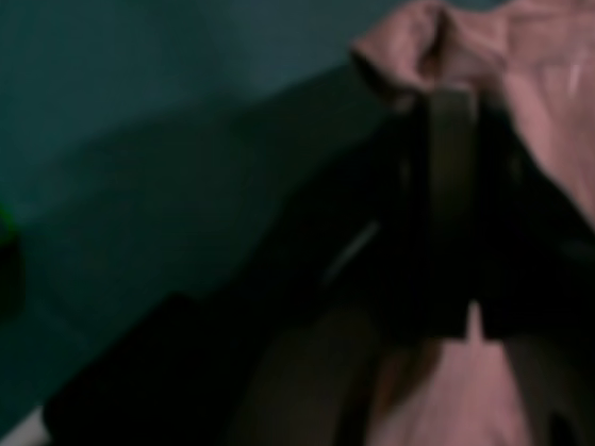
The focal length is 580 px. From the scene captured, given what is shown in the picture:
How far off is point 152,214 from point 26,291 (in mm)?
39

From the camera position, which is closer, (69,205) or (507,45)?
(507,45)

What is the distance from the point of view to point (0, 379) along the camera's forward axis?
0.596 feet

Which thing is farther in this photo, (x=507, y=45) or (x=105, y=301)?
(x=105, y=301)

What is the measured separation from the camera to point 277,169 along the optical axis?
15.8cm

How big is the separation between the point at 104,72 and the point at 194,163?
0.105 ft

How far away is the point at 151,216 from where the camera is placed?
167 mm

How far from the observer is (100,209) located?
6.65 inches

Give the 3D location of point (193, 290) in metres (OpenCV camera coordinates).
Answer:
(-0.026, 0.017, 0.168)

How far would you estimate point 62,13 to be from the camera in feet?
0.533

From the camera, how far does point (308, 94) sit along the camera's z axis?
15.4cm

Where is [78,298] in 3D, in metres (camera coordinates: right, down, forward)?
(-0.055, 0.019, 0.174)

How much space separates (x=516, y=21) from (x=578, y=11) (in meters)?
0.017

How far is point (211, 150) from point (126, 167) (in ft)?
0.074

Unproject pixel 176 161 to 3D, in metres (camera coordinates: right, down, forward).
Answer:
(-0.030, -0.017, 0.163)

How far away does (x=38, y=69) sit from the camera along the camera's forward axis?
166 millimetres

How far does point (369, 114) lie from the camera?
151mm

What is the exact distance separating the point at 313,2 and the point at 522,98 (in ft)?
0.195

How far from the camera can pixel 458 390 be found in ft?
0.492

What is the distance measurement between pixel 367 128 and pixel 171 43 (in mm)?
54
